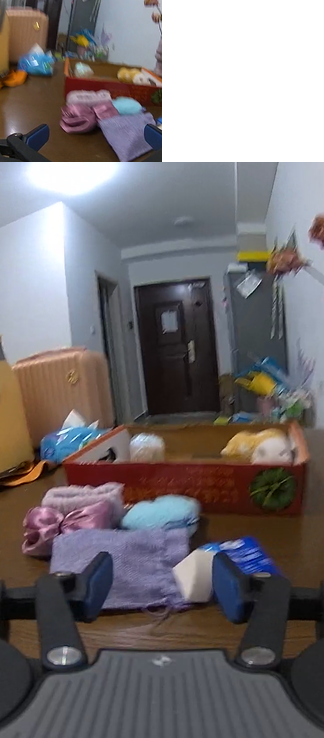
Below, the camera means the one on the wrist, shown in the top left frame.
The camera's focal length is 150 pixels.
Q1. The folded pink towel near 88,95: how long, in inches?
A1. 4.1 inches.

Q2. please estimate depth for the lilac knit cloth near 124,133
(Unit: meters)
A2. 0.263 meters.

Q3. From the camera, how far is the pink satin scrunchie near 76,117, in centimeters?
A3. 28.8 centimeters.

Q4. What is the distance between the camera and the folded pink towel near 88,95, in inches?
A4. 13.3 inches.

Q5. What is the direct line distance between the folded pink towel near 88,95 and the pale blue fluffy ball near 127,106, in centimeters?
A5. 9.9 centimeters.

